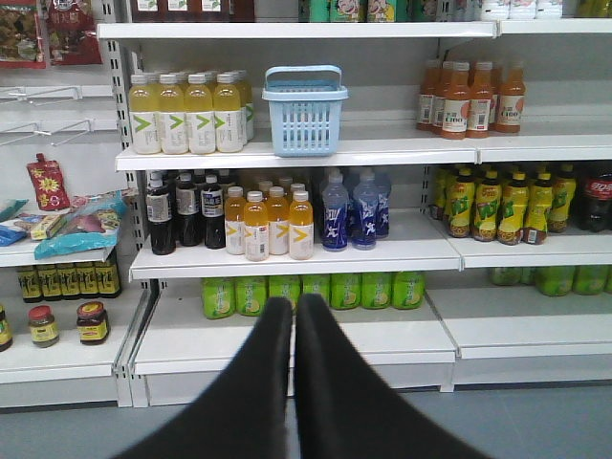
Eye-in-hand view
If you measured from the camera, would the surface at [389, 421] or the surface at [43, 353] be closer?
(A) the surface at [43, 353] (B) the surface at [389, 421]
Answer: B
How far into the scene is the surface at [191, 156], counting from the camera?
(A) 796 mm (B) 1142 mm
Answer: B
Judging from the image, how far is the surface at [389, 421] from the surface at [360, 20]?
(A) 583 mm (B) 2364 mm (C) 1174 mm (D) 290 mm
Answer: C
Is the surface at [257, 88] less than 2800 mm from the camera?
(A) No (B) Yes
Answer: B
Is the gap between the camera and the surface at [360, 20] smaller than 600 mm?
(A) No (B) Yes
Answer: A
